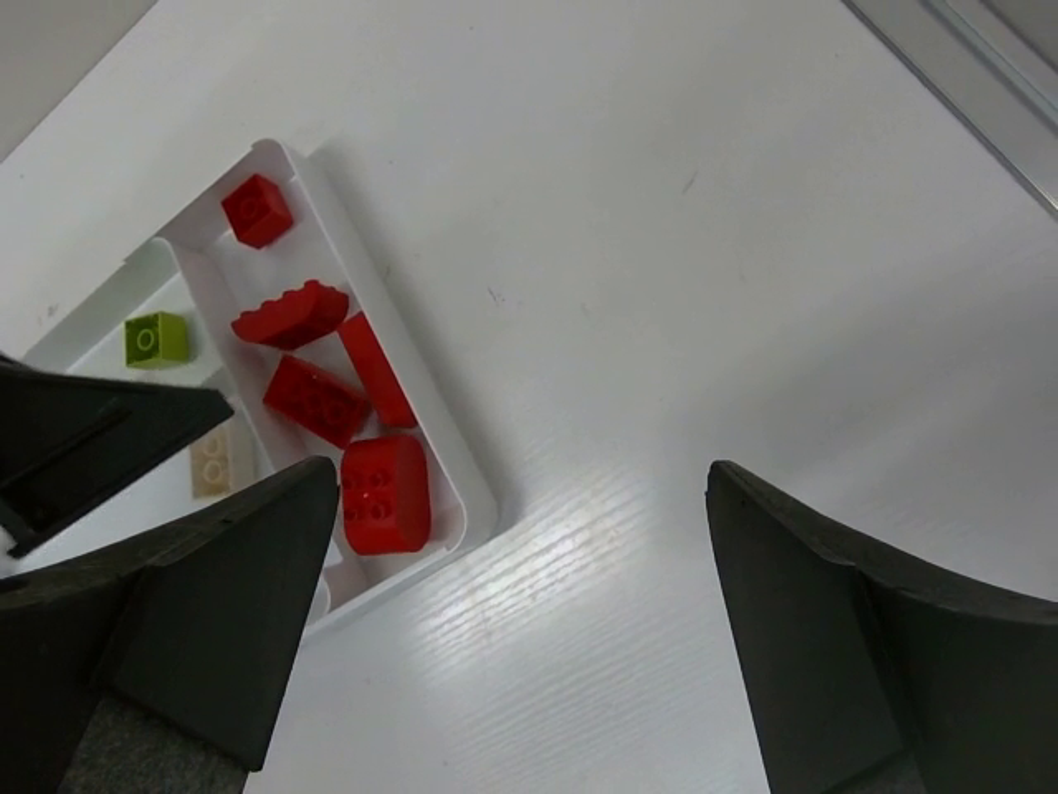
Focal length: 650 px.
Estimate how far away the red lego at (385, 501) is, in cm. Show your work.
Physical size ~ 6.0 cm
Edge pixels: (380, 437), (390, 552)
Apparent size = sqrt((390 - 380)**2 + (552 - 437)**2) = 115 px
Depth = focal length * physical size / apparent size = 650 * 6.0 / 115 = 33.9 cm
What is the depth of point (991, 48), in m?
0.31
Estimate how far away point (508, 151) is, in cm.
37.4
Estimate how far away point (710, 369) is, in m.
0.33
